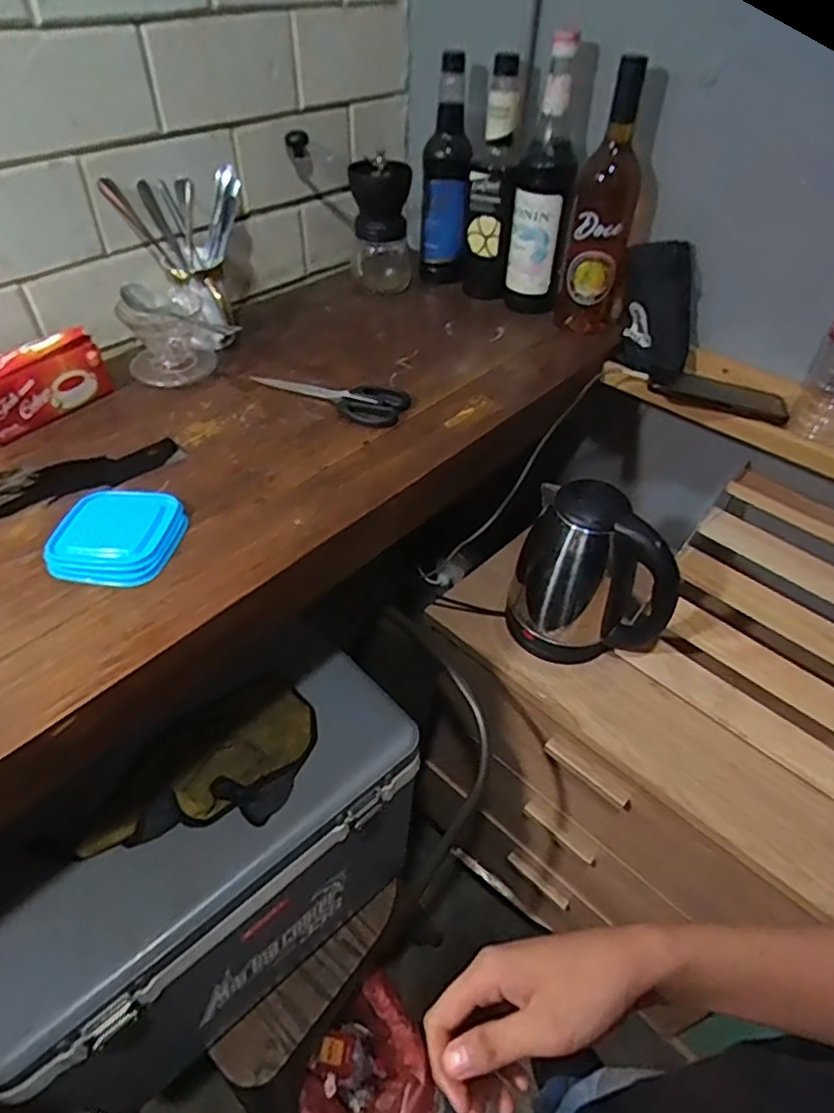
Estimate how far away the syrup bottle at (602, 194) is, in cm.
79.1
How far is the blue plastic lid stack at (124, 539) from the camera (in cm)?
56.2
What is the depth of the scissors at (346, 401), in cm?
74.9
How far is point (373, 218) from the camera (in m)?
0.890
